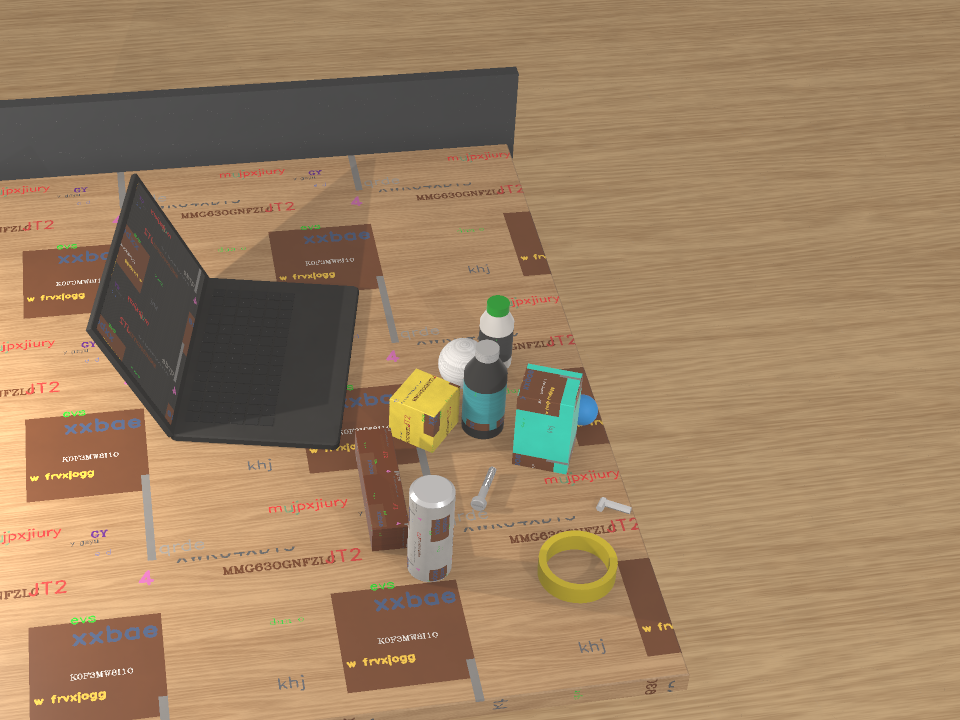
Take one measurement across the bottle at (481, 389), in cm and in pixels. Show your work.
Actual size ≈ 5.4 cm
Endpoints: (463, 388), (505, 391)
Apparent size = √((505 − 463)² + (391 − 388)²) = 42 px
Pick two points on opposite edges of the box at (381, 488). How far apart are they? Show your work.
Actual size ≈ 4.7 cm
Endpoints: (362, 492), (401, 485)
Apparent size = √((401 − 362)² + (492 − 485)²) = 40 px
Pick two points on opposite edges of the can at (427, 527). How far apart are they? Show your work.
Actual size ≈ 5.3 cm
Endpoints: (408, 527), (453, 529)
Apparent size = √((453 − 408)² + (529 − 527)²) = 45 px
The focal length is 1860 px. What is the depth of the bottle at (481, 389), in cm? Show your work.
Depth = focal length × actual size ÷ apparent size = 1860 × 5.4 ÷ 42 = 239.1 cm
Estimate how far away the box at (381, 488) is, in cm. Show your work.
Depth = focal length × actual size ÷ apparent size = 1860 × 4.7 ÷ 40 = 218.6 cm
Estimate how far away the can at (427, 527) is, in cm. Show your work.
Depth = focal length × actual size ÷ apparent size = 1860 × 5.3 ÷ 45 = 219.1 cm
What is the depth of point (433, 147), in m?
2.841
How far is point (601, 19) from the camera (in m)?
4.410
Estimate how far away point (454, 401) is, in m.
2.356
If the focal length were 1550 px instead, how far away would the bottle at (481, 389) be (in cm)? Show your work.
Depth = focal length × actual size ÷ apparent size = 1550 × 5.4 ÷ 42 = 199.3 cm
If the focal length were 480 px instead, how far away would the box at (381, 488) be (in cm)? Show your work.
Depth = focal length × actual size ÷ apparent size = 480 × 4.7 ÷ 40 = 56.4 cm
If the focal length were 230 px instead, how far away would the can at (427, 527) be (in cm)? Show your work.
Depth = focal length × actual size ÷ apparent size = 230 × 5.3 ÷ 45 = 27.1 cm
